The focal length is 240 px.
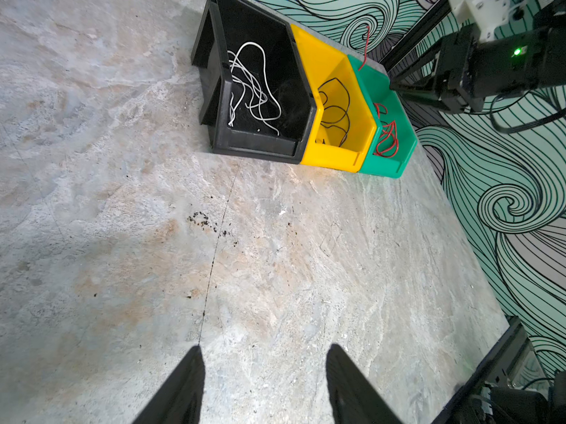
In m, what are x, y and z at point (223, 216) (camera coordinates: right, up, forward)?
(-0.066, -0.005, 0.258)

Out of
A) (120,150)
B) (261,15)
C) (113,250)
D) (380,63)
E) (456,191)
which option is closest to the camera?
(113,250)

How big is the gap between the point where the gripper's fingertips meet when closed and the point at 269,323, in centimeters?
15.9

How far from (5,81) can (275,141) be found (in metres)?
0.247

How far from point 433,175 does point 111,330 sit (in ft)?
2.382

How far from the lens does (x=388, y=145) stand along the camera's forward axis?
0.456 meters

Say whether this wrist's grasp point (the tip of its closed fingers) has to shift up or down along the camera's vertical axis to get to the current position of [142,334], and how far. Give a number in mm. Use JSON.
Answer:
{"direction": "down", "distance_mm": 37}

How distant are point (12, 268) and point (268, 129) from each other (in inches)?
11.65

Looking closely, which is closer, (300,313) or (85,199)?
(85,199)

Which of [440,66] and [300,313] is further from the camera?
[440,66]

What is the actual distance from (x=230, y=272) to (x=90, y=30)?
291 millimetres

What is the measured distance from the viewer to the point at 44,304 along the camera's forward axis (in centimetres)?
15.2

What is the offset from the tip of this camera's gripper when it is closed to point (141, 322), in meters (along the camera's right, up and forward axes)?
(-0.105, -0.029, 0.088)

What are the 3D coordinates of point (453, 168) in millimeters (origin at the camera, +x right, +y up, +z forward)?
(463, 112, 694)

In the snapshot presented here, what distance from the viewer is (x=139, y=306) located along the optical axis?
7.22 inches

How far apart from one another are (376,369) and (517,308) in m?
0.537

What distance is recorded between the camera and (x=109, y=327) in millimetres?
168

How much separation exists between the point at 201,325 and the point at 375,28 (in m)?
0.814

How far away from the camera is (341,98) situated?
40.1cm

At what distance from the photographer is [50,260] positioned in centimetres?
16.2

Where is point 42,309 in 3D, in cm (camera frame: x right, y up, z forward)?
(-16.7, -6.3, 15.0)

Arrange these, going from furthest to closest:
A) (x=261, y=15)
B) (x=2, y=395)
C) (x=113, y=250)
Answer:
(x=261, y=15) → (x=113, y=250) → (x=2, y=395)

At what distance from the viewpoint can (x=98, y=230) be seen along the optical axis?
18.6cm

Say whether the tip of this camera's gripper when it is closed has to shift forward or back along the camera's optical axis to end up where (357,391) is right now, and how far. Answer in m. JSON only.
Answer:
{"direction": "back", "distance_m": 0.023}

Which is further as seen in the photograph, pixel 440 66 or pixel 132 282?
pixel 440 66

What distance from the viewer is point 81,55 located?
0.233 m

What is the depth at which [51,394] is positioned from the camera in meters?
0.139
